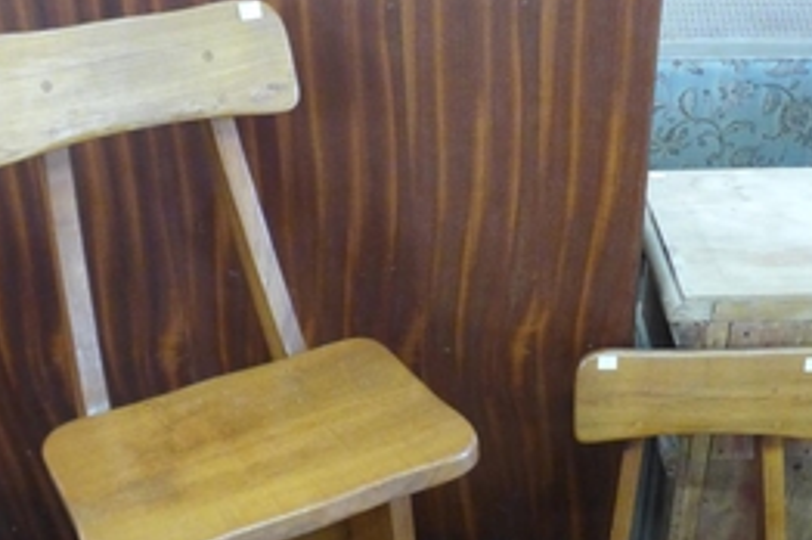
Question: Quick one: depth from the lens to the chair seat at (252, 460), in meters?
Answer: 1.23 m

